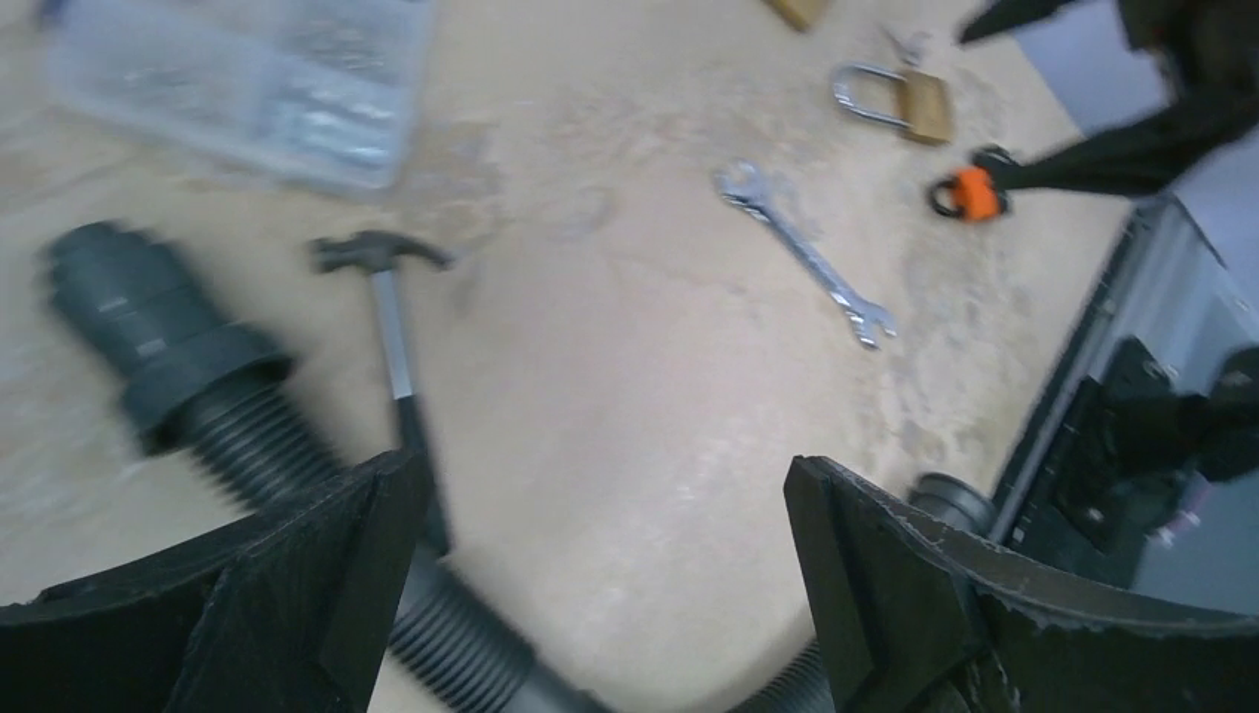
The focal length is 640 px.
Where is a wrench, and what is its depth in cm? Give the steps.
Pixel: (746, 189)
Edge pixels: (728, 170), (875, 325)
Apparent size = sqrt((875 - 728)^2 + (325 - 170)^2) = 214 px
Real size: about 15.5 cm
Depth = focal length * real size / apparent size = 640 * 15.5 / 214 = 46.4 cm
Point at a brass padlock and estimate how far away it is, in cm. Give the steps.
Pixel: (924, 104)
Edge pixels: (887, 123), (904, 71)
Apparent size = sqrt((904 - 887)^2 + (123 - 71)^2) = 55 px
Real size: about 4.5 cm
Depth = focal length * real size / apparent size = 640 * 4.5 / 55 = 52.4 cm
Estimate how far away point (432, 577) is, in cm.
28.2
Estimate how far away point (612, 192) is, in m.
0.40
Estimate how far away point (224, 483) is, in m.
0.26
